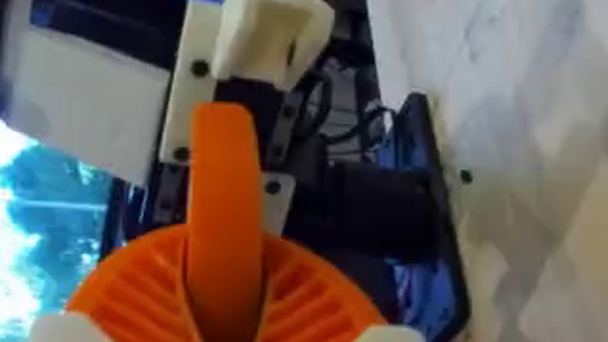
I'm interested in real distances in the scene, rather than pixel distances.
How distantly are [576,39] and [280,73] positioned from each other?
171 mm

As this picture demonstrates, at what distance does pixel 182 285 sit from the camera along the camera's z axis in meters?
0.142

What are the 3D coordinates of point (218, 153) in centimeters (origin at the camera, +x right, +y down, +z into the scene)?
(-2.0, -0.4, 16.2)

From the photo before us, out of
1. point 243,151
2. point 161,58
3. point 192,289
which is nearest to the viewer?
point 192,289

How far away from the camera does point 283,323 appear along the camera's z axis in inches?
5.33

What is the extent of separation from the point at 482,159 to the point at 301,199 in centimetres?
11.2

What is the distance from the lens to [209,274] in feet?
0.469

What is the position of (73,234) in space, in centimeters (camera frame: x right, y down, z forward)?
(-96.2, 26.2, 281.8)

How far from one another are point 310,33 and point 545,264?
18.1cm

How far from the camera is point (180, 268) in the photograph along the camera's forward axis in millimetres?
147

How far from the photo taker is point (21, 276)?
2.640 m

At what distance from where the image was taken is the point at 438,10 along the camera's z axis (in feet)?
1.821

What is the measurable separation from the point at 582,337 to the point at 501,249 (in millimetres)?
87

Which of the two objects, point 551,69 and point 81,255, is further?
point 81,255

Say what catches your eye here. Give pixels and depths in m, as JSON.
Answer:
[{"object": "white holder", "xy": [260, 21], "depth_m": 0.254}]

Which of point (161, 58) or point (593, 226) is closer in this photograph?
point (593, 226)

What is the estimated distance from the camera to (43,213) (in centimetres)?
283.1

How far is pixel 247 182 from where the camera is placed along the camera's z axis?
0.156m
